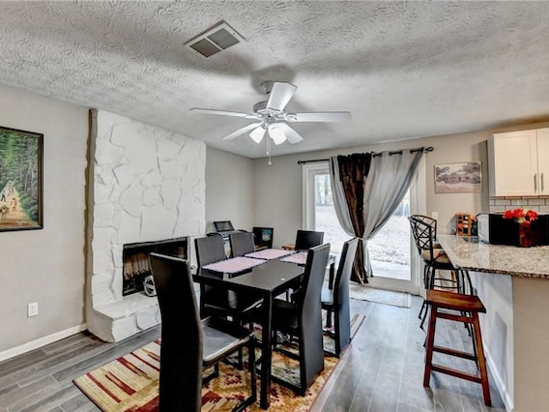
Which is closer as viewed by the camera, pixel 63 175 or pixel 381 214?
pixel 63 175

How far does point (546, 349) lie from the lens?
155 cm

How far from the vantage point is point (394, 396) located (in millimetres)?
1922

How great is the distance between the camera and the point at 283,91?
199cm

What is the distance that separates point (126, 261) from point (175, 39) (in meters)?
2.62

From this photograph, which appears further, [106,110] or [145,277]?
[145,277]

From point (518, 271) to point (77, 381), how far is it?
3080 mm

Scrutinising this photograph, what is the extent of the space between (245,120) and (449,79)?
2070 mm

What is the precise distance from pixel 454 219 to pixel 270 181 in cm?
316

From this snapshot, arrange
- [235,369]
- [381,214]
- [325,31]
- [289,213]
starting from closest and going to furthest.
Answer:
[325,31]
[235,369]
[381,214]
[289,213]

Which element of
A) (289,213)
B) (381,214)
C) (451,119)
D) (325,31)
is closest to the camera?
(325,31)

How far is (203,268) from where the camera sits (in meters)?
2.38

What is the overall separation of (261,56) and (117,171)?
2.17 meters

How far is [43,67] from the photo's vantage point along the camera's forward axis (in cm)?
200

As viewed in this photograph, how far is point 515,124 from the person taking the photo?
3.38 meters

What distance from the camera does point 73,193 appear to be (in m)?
2.76

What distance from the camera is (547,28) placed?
5.20 ft

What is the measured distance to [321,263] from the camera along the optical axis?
204 cm

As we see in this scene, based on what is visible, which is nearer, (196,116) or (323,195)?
(196,116)

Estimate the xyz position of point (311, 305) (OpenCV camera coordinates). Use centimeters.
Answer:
(28, 75, 202)

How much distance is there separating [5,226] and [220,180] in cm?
295

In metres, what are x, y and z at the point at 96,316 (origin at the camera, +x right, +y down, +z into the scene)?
(-1.86, 1.15, 2.74)

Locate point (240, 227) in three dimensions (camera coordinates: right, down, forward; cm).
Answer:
(-68, 43, 524)
